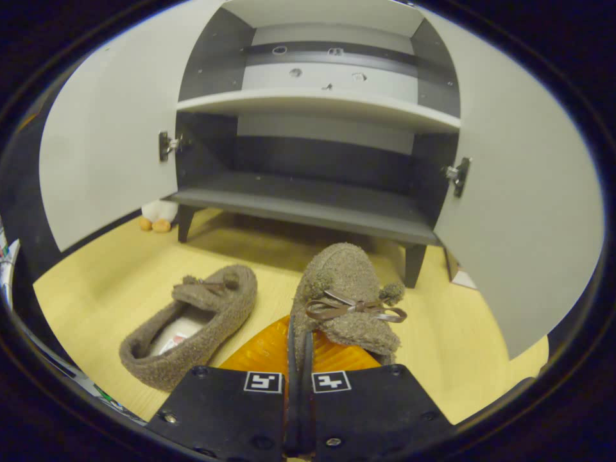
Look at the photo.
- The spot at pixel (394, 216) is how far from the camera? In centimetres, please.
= 32.0
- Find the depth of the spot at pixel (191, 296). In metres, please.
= 0.163
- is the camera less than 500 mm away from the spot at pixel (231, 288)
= yes
